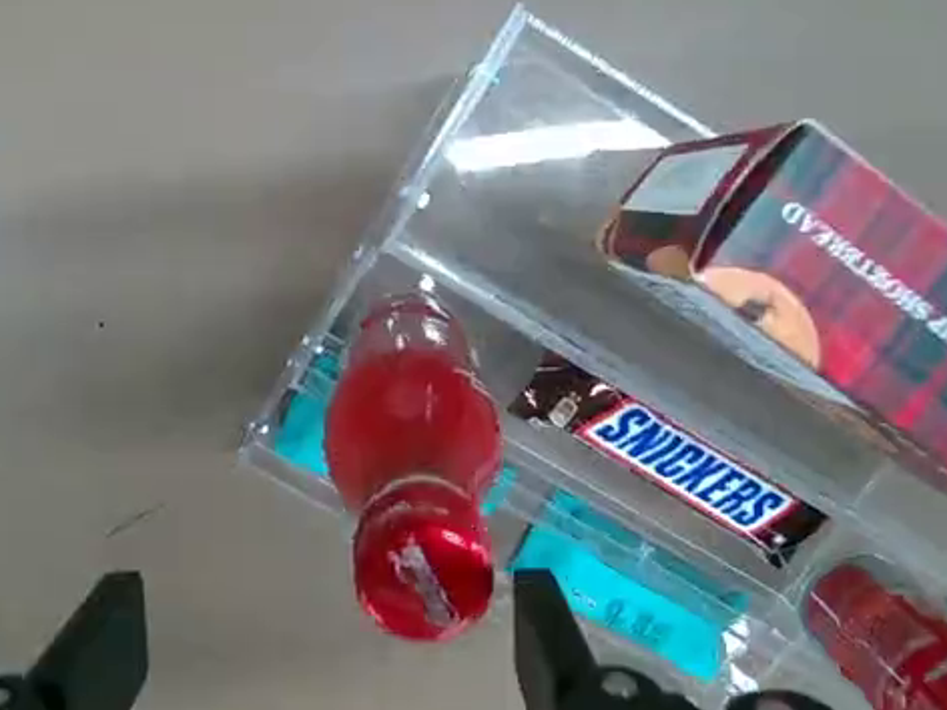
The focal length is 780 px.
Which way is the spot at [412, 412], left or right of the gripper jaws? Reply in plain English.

Relative to the gripper, the spot at [412, 412] is on the right.

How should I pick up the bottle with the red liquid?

Grip its body gently and lift upright.

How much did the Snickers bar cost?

Can't tell from the photo.

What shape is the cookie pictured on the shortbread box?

Round, with a center hole.

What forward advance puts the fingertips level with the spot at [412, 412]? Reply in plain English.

The gripper's remaining advance to be level with the spot at [412, 412] is 4.4 centimetres.

